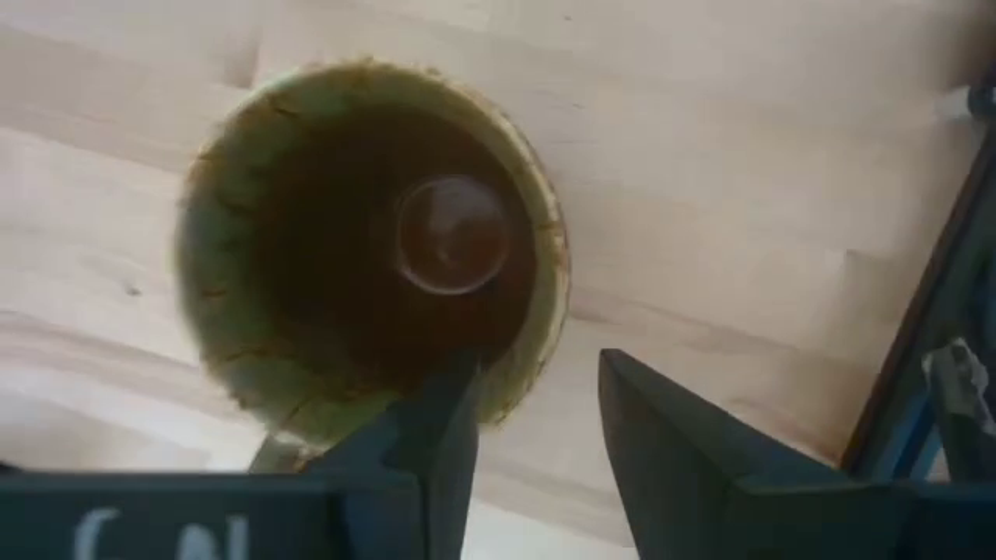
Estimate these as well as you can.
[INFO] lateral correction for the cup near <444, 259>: left
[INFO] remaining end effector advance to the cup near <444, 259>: 12.0 cm
